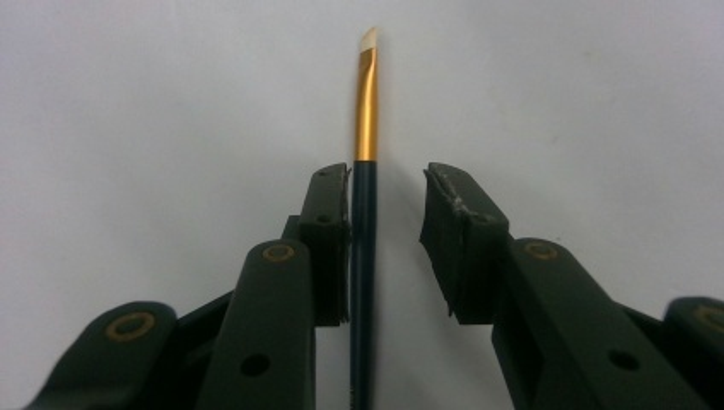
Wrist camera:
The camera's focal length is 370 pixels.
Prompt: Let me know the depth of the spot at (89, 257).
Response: Its depth is about 12.9 cm.

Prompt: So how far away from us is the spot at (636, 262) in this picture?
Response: It's roughly 12.1 cm from the lens.

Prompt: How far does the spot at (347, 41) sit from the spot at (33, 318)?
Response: Roughly 14.6 cm.

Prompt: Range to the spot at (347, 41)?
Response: I'd estimate 12.4 cm.

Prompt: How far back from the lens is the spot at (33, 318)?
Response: Around 13.0 cm.

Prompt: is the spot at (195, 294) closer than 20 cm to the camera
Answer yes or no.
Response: yes

